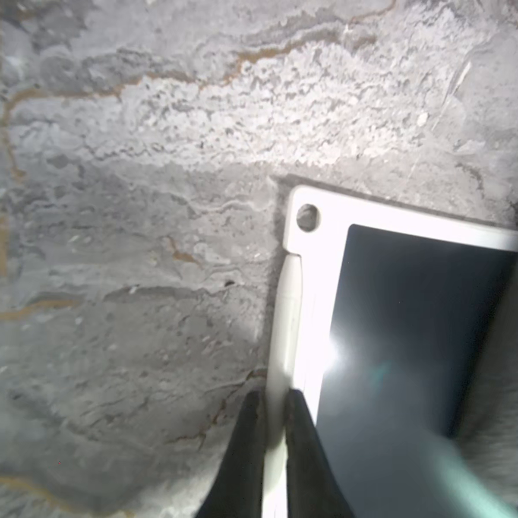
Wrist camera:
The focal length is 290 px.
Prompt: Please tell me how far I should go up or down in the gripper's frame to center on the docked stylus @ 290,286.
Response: Go 4.1 cm up.

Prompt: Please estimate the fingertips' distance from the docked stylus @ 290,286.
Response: It measures 4.2 cm.

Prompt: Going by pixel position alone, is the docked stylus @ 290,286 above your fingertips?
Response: Yes.

